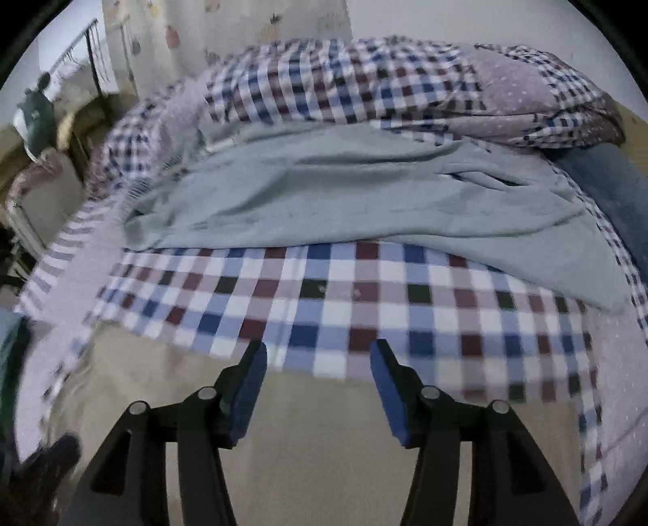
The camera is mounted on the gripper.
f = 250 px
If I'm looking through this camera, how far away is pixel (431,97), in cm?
Its depth is about 37.3cm.

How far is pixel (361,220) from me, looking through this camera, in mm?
About 269mm.

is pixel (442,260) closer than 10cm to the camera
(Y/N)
N

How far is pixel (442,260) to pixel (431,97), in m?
Close to 0.395m.

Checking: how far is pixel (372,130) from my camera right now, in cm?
It's roughly 40.7cm from the lens.

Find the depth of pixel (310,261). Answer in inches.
Its depth is about 10.0in.

